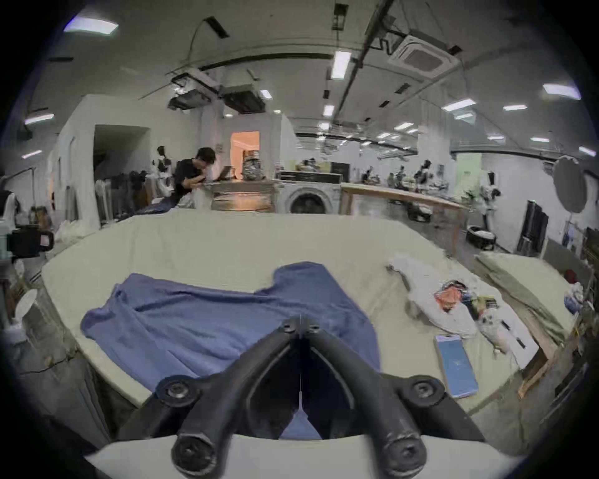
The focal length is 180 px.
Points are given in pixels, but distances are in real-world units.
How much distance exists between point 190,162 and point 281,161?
5.169 meters

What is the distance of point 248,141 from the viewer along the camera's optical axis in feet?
19.195

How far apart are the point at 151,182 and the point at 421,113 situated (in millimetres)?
9422

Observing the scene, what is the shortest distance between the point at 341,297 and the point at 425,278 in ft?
0.913

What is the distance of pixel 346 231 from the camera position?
86.1 centimetres

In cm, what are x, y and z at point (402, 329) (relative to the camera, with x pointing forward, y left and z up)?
(30.6, -22.1, -19.2)

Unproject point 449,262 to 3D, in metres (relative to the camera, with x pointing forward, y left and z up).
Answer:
(0.581, -0.647, -0.098)

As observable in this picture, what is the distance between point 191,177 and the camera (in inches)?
66.52

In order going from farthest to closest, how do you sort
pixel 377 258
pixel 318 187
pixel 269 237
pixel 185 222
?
pixel 318 187 > pixel 185 222 > pixel 269 237 > pixel 377 258

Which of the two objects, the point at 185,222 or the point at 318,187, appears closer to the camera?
the point at 185,222

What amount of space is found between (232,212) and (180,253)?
0.633 metres

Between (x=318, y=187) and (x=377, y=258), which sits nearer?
(x=377, y=258)

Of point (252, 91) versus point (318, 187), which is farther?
point (252, 91)

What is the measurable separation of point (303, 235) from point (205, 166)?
5.444 ft

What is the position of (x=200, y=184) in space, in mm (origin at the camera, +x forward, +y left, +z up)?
(1691, 1084, 609)

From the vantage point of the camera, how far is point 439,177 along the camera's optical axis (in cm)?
486.5

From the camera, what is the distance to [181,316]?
30.7 cm

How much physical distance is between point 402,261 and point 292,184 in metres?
1.299

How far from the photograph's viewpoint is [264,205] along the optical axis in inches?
75.55

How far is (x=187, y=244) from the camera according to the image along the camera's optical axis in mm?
635

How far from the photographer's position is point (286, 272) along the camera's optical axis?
1.596ft

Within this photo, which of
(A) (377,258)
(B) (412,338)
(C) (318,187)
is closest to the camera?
(B) (412,338)

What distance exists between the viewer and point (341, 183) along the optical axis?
5.267 feet
